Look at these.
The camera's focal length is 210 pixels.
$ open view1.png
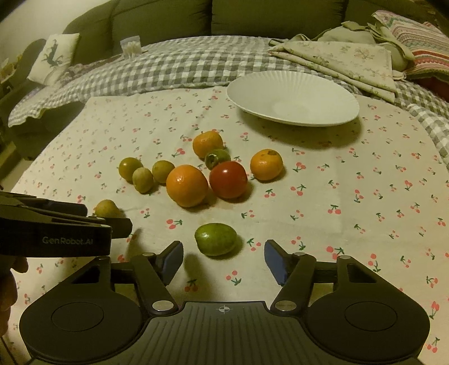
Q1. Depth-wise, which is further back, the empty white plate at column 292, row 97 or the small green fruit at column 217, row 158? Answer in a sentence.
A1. The empty white plate is more distant.

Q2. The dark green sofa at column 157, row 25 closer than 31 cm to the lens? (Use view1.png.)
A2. no

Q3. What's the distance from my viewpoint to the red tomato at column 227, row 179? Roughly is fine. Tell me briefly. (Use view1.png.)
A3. Around 20 cm.

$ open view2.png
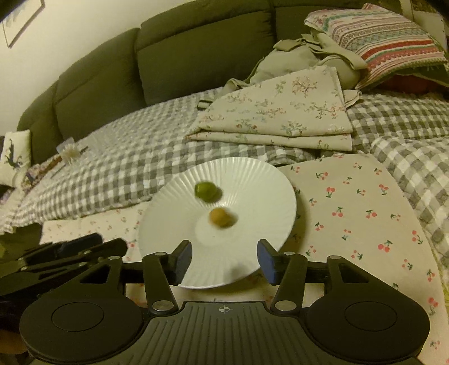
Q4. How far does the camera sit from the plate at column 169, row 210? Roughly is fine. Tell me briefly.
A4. Roughly 31 cm from the viewpoint.

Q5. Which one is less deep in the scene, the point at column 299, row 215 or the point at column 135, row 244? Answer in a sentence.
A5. That's the point at column 299, row 215.

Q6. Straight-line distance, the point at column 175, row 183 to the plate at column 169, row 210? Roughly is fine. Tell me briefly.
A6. Straight line: 5 cm.

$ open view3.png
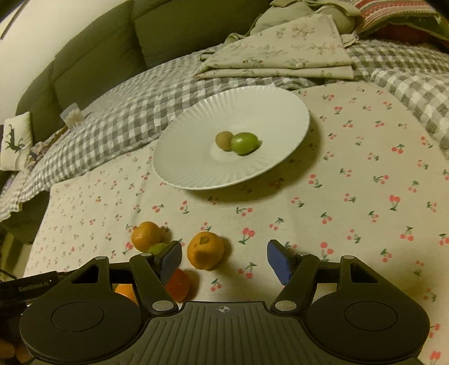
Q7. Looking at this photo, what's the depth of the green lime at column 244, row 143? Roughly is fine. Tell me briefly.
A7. 25 cm.

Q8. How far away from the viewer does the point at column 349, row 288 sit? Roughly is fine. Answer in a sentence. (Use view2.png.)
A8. I'd say 6 cm.

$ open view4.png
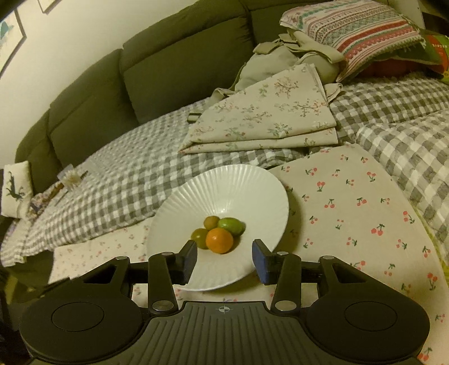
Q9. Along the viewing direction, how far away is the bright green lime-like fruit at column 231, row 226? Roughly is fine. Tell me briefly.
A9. Estimated at 27 cm.

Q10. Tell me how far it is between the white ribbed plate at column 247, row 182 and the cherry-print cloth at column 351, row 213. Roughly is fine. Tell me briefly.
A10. Roughly 16 cm.

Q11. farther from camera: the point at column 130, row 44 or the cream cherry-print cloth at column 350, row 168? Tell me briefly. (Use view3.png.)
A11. Farther: the point at column 130, row 44

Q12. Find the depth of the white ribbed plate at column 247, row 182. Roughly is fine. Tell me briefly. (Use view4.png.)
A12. Estimated at 32 cm.

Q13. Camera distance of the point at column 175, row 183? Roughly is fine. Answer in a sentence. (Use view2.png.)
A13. It's roughly 33 cm from the lens.

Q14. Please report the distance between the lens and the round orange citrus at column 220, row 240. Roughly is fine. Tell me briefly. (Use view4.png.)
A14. Around 26 cm.

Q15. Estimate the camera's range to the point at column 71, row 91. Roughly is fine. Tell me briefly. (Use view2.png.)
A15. About 77 cm from the camera.

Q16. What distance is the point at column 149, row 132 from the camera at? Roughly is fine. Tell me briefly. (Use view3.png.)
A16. Estimated at 37 cm.

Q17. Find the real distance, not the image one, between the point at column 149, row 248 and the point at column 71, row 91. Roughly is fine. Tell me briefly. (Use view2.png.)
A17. Just about 105 cm.

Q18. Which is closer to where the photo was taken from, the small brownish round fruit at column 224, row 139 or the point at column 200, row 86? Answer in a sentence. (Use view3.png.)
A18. The small brownish round fruit at column 224, row 139 sits closer.

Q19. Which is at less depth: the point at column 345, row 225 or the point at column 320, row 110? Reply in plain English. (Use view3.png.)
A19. The point at column 345, row 225, by the look of it.

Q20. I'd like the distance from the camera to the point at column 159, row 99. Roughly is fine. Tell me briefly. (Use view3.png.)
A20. Estimated at 38 cm.

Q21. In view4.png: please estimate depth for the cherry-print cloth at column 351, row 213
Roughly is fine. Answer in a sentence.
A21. I'd estimate 22 cm.

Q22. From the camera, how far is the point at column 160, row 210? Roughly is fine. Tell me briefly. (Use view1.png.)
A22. Around 21 cm.

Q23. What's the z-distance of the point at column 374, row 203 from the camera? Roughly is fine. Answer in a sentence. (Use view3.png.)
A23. The depth is 16 cm.

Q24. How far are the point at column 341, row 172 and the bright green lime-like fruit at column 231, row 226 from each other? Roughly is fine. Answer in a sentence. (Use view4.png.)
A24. It comes to 17 cm.

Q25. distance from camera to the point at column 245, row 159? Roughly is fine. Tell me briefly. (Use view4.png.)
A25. 35 cm from the camera.

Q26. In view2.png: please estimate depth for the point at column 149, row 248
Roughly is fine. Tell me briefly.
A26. Approximately 25 cm.

